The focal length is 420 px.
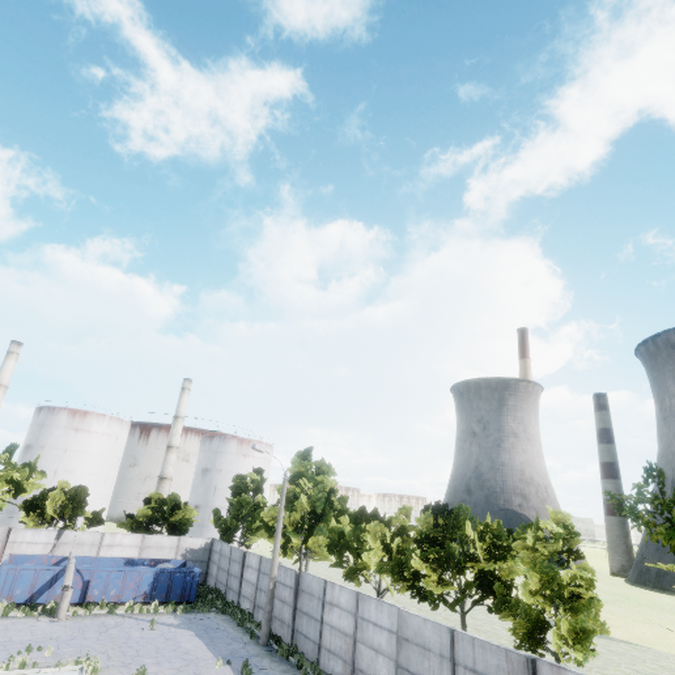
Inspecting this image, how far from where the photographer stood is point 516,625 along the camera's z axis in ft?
51.8

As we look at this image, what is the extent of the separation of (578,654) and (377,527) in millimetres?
10592

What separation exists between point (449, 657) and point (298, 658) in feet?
30.9

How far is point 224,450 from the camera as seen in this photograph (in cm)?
6940

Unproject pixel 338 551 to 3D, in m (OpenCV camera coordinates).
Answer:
(0.02, 12.74, 24.07)

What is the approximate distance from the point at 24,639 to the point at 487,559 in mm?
22150

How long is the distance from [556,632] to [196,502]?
62906 millimetres

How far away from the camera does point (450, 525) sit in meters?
20.4

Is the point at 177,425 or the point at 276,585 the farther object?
the point at 177,425

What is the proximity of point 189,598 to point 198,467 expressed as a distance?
4452 cm

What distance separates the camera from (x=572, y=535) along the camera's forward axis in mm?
16918

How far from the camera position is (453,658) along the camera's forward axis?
1314cm

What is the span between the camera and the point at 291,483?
29.5 meters

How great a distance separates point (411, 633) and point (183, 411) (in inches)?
2345

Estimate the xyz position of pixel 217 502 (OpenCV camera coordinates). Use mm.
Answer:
(-19345, 27071, 66156)

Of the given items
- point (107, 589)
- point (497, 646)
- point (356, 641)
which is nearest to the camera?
point (497, 646)

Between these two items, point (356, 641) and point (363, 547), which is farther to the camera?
point (363, 547)

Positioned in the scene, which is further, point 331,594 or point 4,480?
point 4,480

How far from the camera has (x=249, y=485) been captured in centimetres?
3831

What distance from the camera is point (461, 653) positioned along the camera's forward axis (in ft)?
42.7

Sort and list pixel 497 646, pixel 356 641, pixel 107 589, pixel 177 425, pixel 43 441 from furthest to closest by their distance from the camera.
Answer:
pixel 177 425, pixel 43 441, pixel 107 589, pixel 356 641, pixel 497 646

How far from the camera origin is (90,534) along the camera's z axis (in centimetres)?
3215

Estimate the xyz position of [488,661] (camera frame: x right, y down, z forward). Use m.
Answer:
(4.53, 9.81, 12.16)
